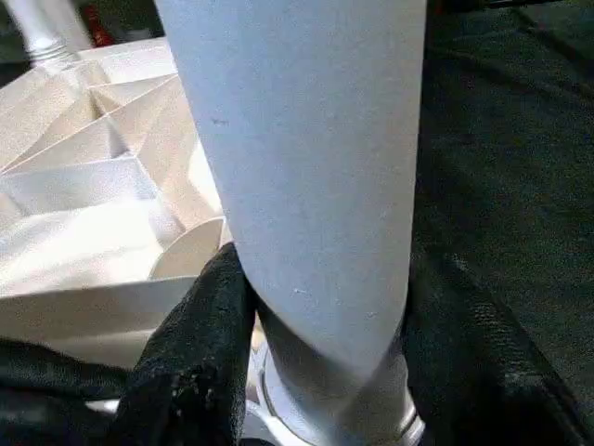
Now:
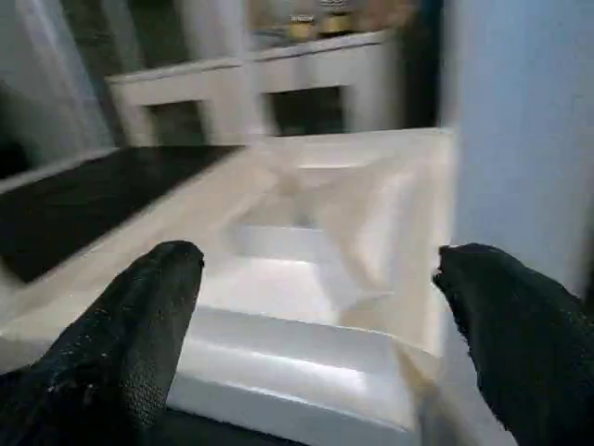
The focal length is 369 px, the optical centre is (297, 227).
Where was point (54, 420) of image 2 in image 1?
on the gripper
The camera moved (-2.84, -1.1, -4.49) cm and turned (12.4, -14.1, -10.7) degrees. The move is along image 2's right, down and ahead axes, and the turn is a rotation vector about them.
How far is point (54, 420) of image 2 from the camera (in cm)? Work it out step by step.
Match in image 1: it moves with the camera, so can't triangulate
Estimated depth ~ 5.0 cm
